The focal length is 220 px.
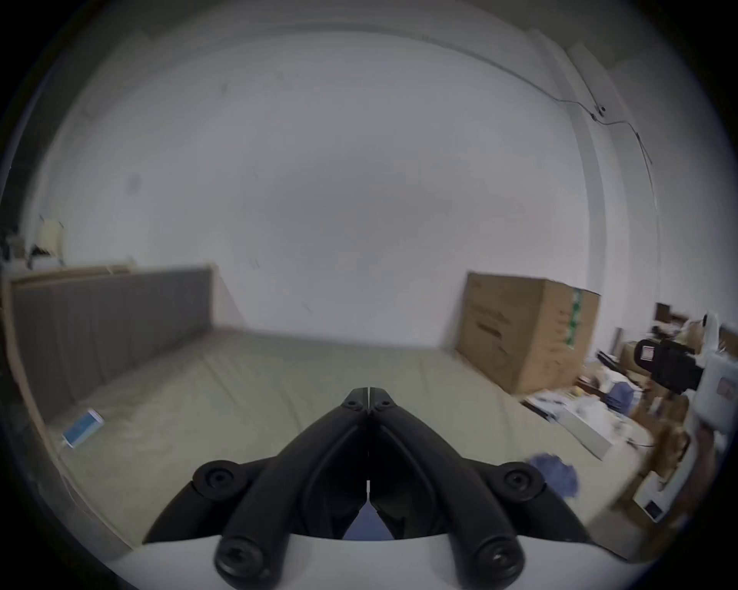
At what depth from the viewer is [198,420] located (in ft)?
1.242

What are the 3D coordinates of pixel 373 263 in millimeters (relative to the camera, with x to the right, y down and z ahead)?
(24, -179, 1187)

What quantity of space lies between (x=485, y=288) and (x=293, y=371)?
3.307 feet

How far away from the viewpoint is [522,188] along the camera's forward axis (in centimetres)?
119.9

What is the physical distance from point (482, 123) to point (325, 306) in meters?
1.701

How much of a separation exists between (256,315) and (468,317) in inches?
48.78

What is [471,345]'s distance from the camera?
3.679 ft

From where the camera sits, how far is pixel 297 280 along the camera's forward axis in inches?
45.72

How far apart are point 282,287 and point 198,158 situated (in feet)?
3.759

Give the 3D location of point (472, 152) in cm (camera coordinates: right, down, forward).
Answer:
(69.0, -95.6, 114.6)

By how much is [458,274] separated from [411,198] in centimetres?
52.6

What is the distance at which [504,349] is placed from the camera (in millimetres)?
840

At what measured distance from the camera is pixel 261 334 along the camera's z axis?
1107 mm

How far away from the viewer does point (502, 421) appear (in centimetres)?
54.6

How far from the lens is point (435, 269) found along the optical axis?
1.222 meters

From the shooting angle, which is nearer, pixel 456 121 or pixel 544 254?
pixel 456 121

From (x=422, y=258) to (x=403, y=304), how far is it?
0.285m

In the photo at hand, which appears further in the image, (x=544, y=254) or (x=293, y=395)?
(x=544, y=254)

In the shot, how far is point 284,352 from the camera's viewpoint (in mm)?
924

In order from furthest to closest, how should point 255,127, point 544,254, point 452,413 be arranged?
1. point 544,254
2. point 255,127
3. point 452,413

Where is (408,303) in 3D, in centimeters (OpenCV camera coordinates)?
(22.2, 4.2, 123.4)

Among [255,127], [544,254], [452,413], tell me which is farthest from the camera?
[544,254]

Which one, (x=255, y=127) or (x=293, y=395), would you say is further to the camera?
(x=255, y=127)
